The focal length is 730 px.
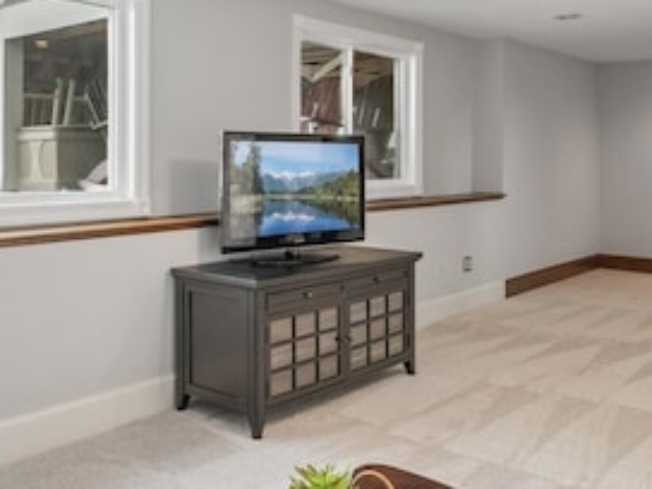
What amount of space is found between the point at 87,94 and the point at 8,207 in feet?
2.44

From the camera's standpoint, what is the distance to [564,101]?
734cm

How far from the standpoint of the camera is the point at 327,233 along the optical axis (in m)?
4.16

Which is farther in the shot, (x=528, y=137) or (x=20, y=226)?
(x=528, y=137)

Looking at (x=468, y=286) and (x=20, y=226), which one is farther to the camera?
(x=468, y=286)

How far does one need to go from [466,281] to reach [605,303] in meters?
1.27

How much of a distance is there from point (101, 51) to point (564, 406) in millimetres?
2973

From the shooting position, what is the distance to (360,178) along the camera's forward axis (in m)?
4.30

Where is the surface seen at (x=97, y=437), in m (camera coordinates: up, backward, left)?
(-0.87, -3.38, 1.05)

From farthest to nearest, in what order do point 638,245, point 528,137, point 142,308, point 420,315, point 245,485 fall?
1. point 638,245
2. point 528,137
3. point 420,315
4. point 142,308
5. point 245,485

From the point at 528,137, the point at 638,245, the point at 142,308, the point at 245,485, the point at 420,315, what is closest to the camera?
the point at 245,485

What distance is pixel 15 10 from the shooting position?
3.27m

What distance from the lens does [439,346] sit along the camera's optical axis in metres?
5.02

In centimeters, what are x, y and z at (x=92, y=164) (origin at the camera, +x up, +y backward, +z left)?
(42, -369, 121)

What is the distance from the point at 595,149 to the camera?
8.07 m

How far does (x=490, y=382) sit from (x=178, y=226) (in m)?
1.95

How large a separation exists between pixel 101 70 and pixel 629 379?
337 centimetres

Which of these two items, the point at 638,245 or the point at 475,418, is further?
the point at 638,245

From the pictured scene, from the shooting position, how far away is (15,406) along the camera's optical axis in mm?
3144

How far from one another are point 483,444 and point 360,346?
2.99ft

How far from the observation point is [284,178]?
3.90m

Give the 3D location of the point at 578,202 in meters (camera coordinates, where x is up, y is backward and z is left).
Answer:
(0.47, -7.78, -2.64)

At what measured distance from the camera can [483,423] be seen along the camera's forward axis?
3626 mm
